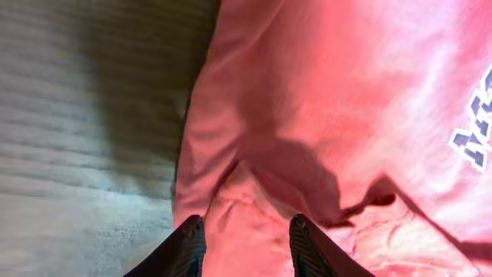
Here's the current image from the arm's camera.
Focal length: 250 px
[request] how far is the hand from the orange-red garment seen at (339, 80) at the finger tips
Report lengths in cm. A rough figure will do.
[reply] 8 cm.
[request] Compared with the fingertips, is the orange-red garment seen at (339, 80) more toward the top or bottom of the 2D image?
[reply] Top.
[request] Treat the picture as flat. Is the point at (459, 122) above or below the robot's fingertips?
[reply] Above.
